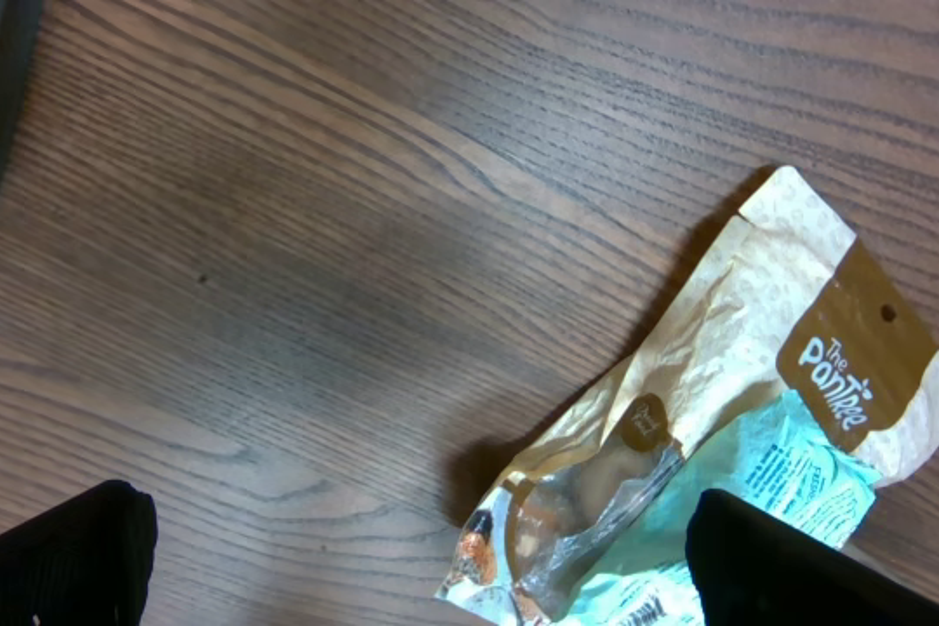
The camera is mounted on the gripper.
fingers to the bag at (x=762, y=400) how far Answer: 170 mm.
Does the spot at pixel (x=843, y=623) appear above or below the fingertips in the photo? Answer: Below.
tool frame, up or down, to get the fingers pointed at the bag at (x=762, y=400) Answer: Down.
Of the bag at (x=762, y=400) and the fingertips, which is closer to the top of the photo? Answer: The bag at (x=762, y=400).
